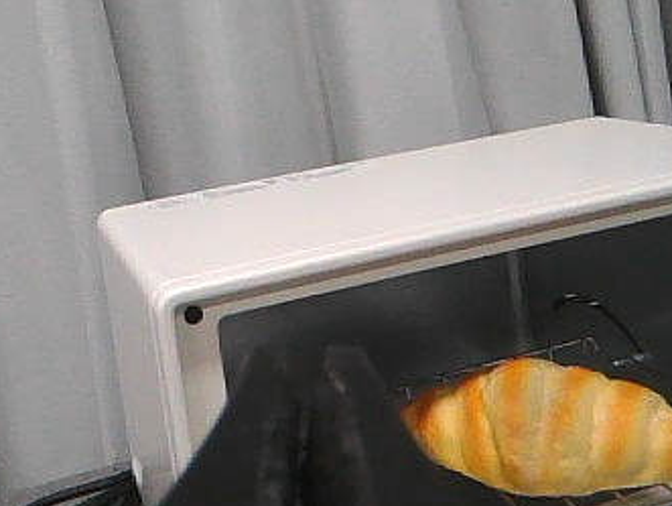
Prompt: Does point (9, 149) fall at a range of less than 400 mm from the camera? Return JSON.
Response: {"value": false}

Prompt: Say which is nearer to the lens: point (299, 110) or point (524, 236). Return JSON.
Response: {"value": "point (524, 236)"}

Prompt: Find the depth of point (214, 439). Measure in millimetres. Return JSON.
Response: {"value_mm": 91}

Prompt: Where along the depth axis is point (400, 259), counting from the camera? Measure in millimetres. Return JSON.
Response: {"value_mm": 450}

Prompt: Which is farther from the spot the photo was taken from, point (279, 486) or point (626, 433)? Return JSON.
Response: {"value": "point (626, 433)"}

